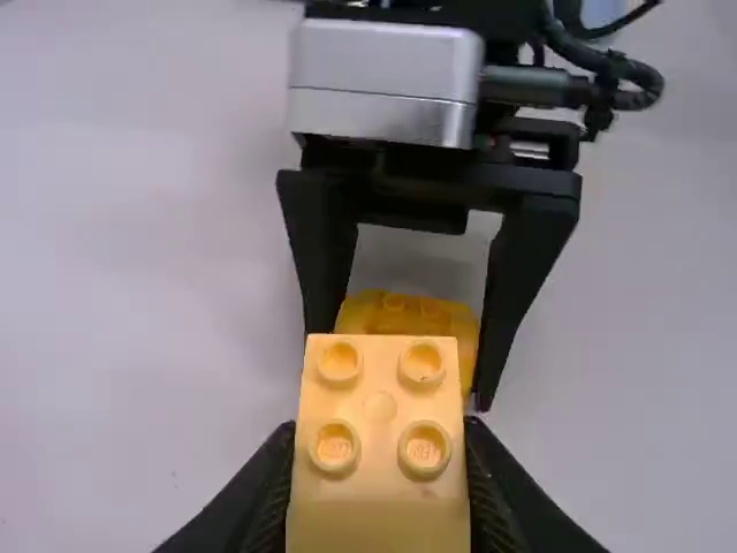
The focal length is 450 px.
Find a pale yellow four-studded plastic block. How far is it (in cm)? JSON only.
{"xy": [380, 398], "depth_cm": 8.7}
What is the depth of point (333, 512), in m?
0.08
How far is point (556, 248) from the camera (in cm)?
14.6
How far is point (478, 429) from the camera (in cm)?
8.5
